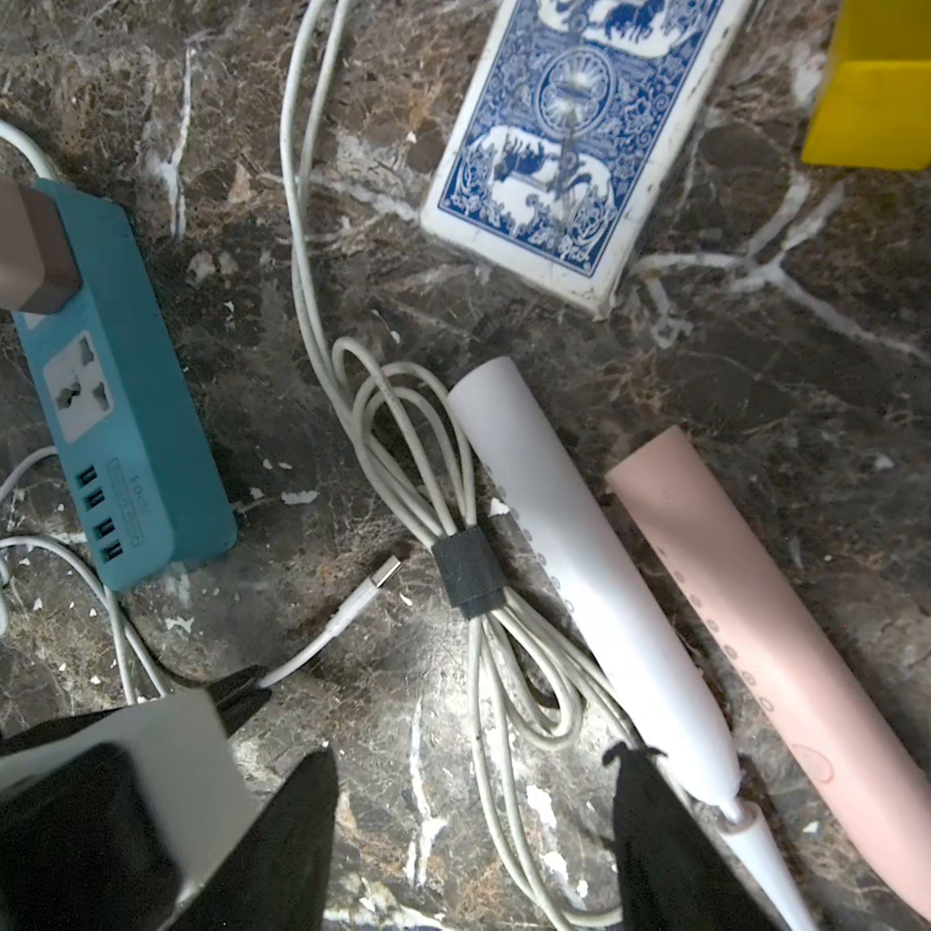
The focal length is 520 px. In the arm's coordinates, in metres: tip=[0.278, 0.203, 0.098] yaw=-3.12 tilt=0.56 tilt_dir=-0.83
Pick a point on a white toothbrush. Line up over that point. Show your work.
White toothbrush: pixel (586, 566)
Where the gripper would land: (572, 627)
Error right in the image ≈ 0.008 m
Error up in the image ≈ 0.024 m
Image right, in the arm's axes = (cos(yaw), sin(yaw)) = (cos(-3.12), sin(-3.12)) = (-1.000, -0.022)
Image up, in the arm's axes = (-sin(yaw), cos(yaw)) = (0.022, -1.000)
Move = error right × image right + error up × image up = 0.008 × (-1.000, -0.022) + 0.024 × (0.022, -1.000) = (-0.007, -0.024) m
New position = tip + move = (0.278, 0.203) + (-0.007, -0.024) = (0.271, 0.179) m
Distance to move = √((-0.007)² + (-0.024)²) = 0.025 m
Lined up already (within 0.02 m)? 0.025 ≥ 0.02, so no
